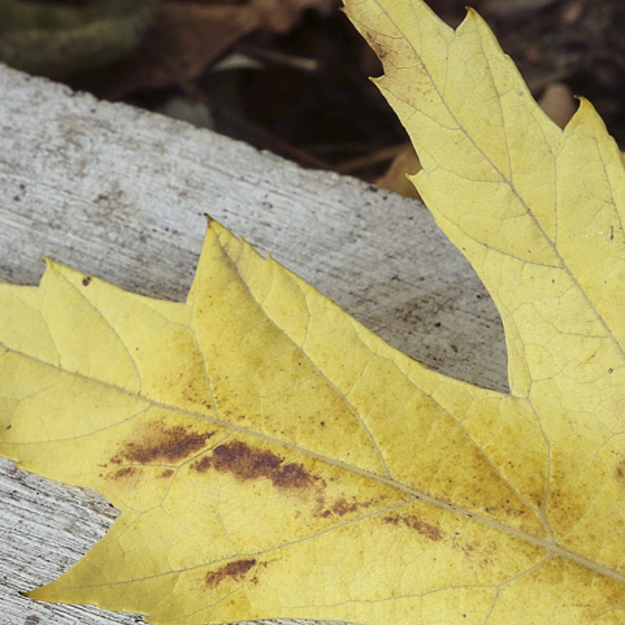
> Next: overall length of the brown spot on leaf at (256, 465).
0.4 in.
